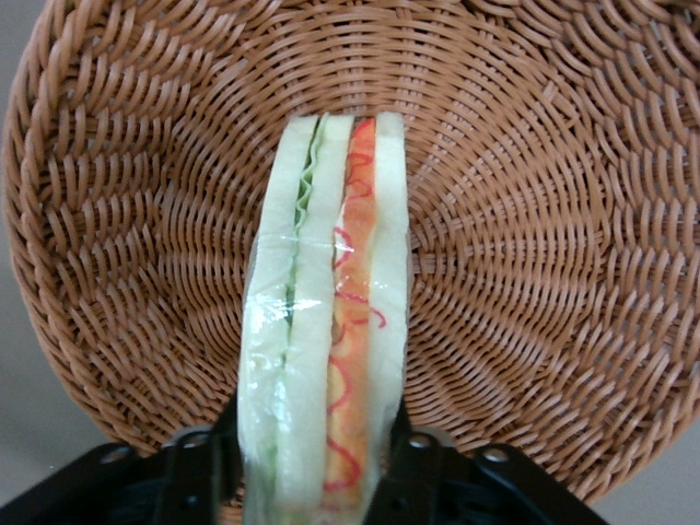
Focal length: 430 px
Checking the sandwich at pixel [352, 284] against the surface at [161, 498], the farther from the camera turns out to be the sandwich at pixel [352, 284].
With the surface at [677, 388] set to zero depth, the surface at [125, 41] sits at -27 millimeters.
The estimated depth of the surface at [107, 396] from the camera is 190 millimeters.
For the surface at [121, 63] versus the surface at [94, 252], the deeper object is the surface at [94, 252].
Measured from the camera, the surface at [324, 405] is 124 millimeters away.
